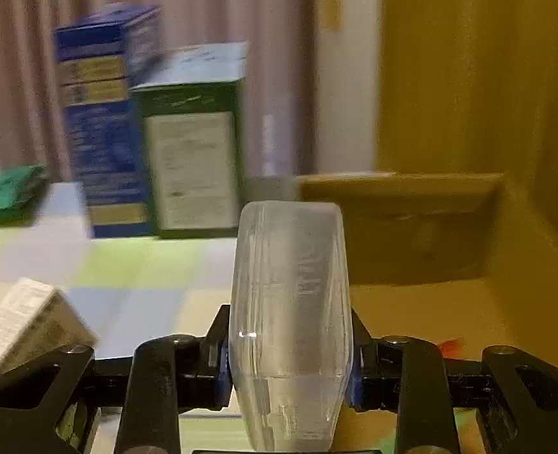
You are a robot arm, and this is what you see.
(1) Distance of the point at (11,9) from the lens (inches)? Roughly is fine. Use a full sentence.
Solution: The camera sees the point at (11,9) at a depth of 52 in.
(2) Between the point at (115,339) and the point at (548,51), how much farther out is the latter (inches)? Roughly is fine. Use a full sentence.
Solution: The difference in camera distance, the point at (548,51) minus the point at (115,339), is 8 in.
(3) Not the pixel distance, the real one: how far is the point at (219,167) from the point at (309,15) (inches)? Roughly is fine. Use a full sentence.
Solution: The straight-line distance between the point at (219,167) and the point at (309,15) is 40 in.
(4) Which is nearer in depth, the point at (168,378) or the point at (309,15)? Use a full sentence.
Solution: From the camera's viewpoint, the closer of the point at (168,378) and the point at (309,15) is the point at (168,378).
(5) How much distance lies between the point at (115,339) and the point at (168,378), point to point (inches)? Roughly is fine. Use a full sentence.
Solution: Measured in 3D, the distance from the point at (115,339) to the point at (168,378) is 16 in.
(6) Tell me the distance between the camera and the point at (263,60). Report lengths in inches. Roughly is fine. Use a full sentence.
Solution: The photo places the point at (263,60) at a depth of 56 in.
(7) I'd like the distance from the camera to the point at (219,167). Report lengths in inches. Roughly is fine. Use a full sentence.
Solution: The estimated depth of the point at (219,167) from the camera is 22 in.
